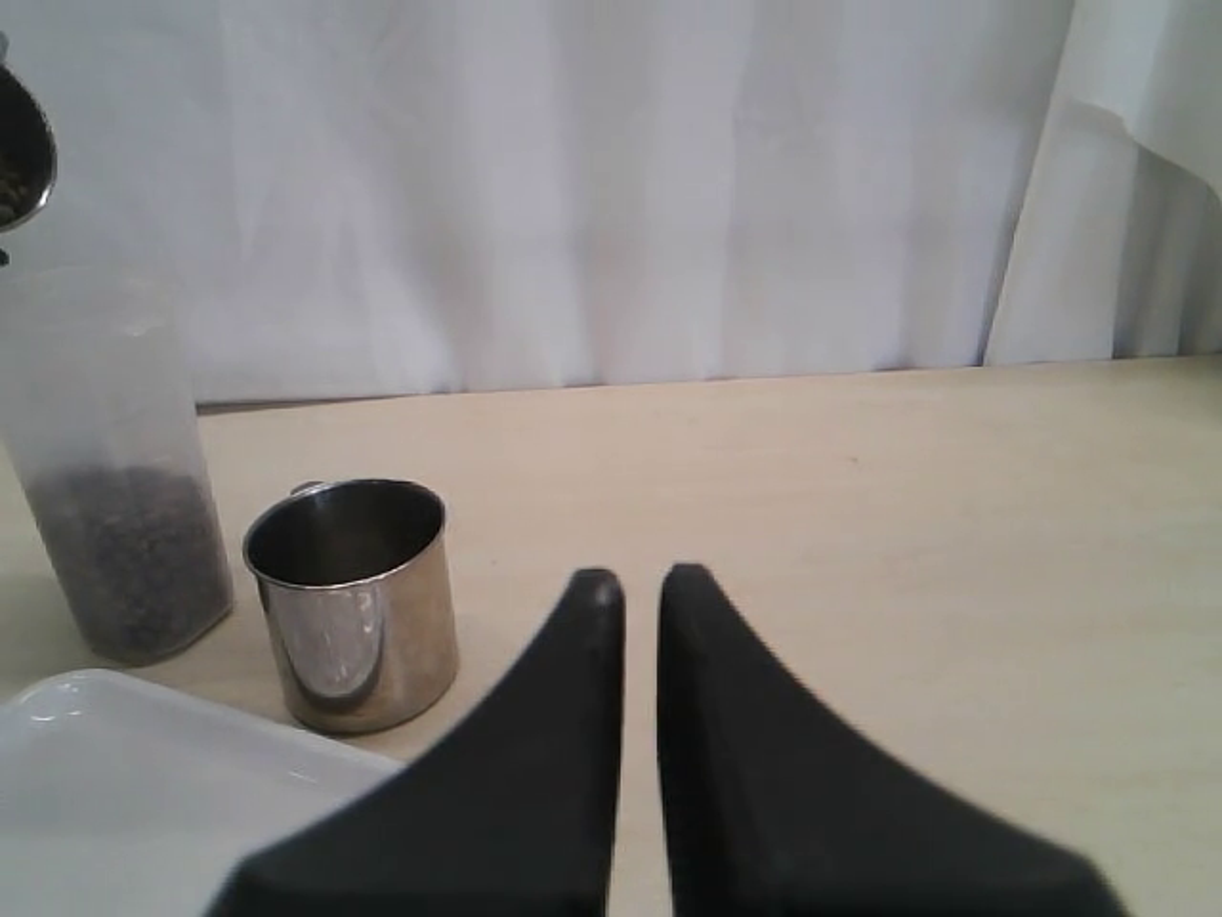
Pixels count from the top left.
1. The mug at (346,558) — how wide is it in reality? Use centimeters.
7.4 centimeters
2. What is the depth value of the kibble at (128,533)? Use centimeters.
41.9 centimeters
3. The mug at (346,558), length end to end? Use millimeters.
110 millimeters
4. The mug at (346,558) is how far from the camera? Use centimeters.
44.1 centimeters
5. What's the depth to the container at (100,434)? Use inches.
15.6 inches
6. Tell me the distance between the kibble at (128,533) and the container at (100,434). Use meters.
0.049 meters
